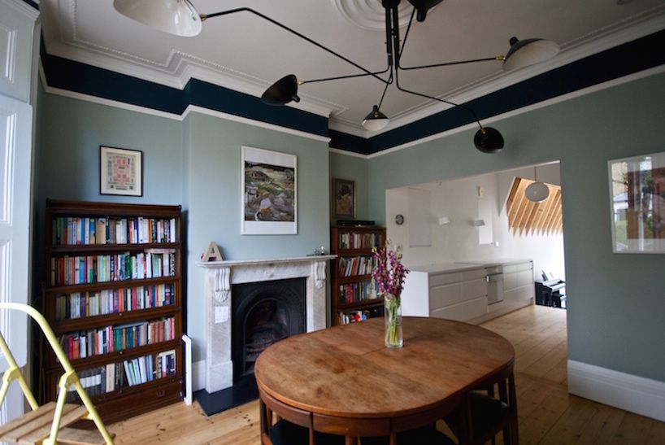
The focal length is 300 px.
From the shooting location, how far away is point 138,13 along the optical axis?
45.8 inches

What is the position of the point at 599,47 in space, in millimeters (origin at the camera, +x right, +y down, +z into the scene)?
(2186, -1430, 2461)

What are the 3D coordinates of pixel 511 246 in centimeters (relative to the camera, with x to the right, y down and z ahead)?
(394, 54, 661)

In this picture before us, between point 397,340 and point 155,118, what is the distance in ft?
9.54

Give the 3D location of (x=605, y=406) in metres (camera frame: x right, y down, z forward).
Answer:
(2.19, 1.47, 2.41)

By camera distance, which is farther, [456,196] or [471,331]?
[456,196]

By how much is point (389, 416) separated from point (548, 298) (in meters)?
6.57

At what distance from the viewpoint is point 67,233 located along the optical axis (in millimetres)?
2254

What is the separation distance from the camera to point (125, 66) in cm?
271

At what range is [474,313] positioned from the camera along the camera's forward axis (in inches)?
185

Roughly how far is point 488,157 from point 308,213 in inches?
81.3

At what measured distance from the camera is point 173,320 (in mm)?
2623

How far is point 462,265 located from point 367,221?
76.3 inches

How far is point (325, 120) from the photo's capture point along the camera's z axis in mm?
3787

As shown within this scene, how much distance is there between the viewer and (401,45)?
96.9 inches

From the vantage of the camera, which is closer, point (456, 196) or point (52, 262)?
point (52, 262)

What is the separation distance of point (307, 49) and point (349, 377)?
8.29ft

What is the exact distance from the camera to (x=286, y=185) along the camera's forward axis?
3.36m

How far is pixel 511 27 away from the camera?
232cm

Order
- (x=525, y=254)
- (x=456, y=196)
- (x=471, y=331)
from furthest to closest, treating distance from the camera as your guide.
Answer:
1. (x=525, y=254)
2. (x=456, y=196)
3. (x=471, y=331)

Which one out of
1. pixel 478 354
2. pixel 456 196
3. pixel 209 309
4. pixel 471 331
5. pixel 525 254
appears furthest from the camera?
pixel 525 254

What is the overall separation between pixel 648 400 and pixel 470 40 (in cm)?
308

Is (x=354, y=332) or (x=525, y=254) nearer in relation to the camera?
(x=354, y=332)
